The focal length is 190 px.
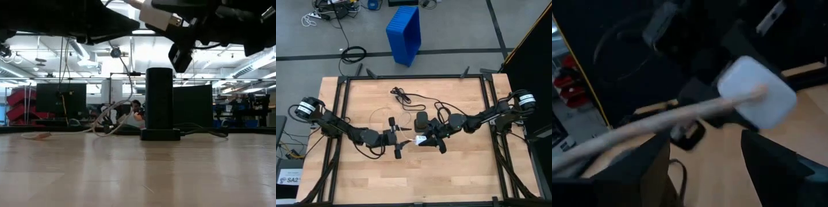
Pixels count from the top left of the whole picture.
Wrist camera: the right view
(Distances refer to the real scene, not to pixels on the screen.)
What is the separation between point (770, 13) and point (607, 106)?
1.462m

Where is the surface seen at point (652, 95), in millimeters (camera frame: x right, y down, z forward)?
(-248, -55, 1244)

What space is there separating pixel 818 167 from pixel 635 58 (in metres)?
1.218

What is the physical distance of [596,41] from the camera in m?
1.215

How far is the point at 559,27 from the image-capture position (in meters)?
1.261

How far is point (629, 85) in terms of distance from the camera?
1.277 meters

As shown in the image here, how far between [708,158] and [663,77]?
0.845 meters

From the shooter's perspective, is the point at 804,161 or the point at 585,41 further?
the point at 585,41

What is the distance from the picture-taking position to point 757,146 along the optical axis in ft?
0.277

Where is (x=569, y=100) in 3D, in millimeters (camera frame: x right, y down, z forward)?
(-2523, -54, 3834)

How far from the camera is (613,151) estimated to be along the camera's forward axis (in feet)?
1.852

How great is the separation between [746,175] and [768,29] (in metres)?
0.242

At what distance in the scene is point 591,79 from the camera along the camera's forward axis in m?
1.372

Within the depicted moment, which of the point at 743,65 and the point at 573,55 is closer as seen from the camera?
the point at 743,65

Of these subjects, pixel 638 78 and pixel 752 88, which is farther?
pixel 638 78

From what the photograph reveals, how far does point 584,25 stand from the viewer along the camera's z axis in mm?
1198

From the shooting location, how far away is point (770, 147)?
0.262ft
